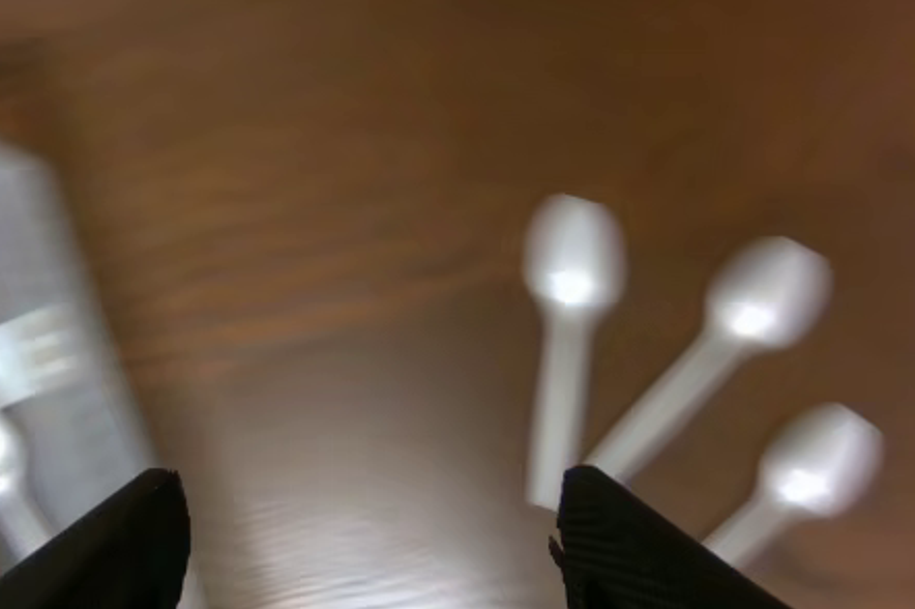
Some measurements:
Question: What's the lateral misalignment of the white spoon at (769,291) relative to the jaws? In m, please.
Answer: 0.215 m to the right

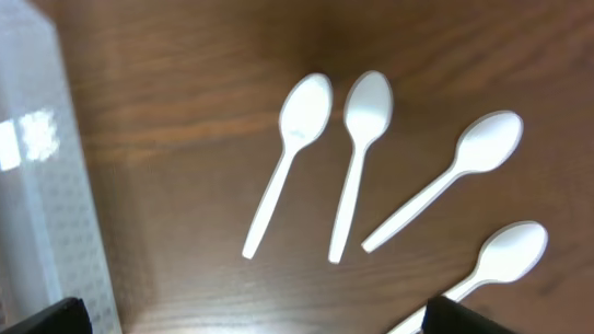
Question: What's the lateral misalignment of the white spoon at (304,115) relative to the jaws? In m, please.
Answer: 0.045 m to the right

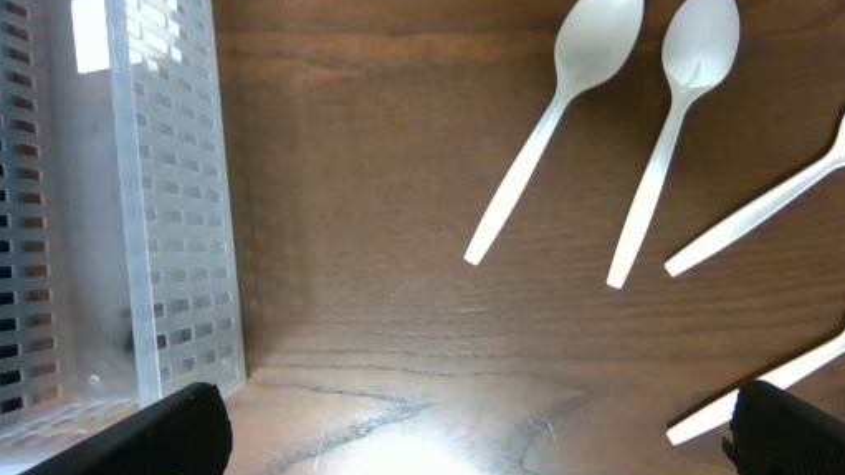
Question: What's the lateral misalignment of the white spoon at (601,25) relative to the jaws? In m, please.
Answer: 0.066 m to the right

